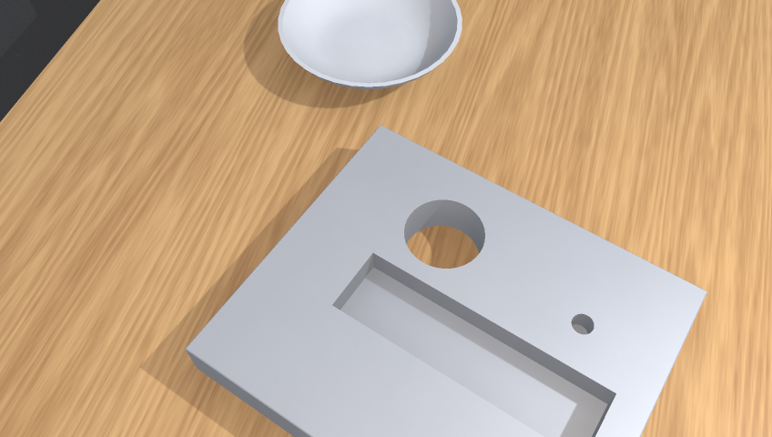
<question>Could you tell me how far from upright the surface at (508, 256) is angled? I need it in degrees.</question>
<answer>90</answer>
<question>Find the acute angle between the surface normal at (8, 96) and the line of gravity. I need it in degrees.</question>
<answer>90</answer>
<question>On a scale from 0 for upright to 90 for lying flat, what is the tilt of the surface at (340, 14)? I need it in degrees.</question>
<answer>76</answer>
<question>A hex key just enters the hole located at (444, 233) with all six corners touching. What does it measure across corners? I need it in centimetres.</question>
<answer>4.0</answer>
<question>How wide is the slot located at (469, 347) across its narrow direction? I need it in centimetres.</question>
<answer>3.4</answer>
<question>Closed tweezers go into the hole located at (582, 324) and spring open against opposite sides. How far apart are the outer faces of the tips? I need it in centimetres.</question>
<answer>1.0</answer>
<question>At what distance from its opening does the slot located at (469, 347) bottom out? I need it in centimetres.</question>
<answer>1.4</answer>
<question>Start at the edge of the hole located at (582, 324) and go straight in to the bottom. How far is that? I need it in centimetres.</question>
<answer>1.2</answer>
